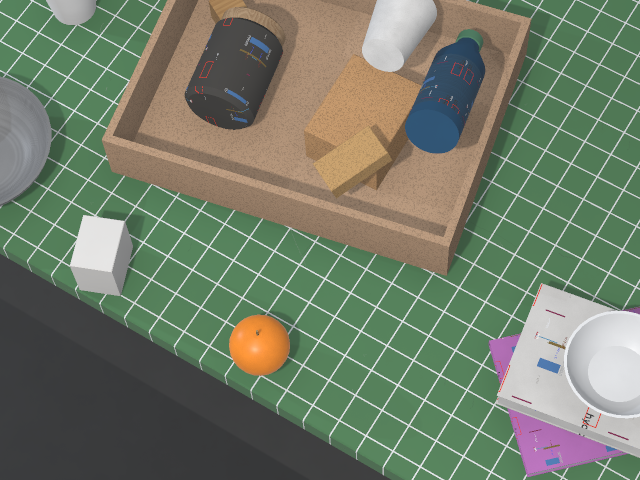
Q1. What's the z-distance of the bottle located at (447,95) from the camera?
A1. 1.77 meters

Q2. What is the depth value of the box located at (101,255)?
A2. 1.77 meters

Q3. How much is the distance from the cup located at (396,31) to the bottle located at (447,95)?
A3. 0.11 meters

Q4. Based on this photo, what's the distance between the surface at (472,139) and the jar located at (236,68)?
A4. 0.28 meters

Q5. Give me the range from the camera to the surface at (184,74).
A5. 1.93 meters

Q6. Checking: how far is the surface at (236,370) from my camera right now?
A6. 1.78 meters

Q7. Quick check: how far is the box located at (101,255) from the surface at (557,334)?
A7. 0.49 meters

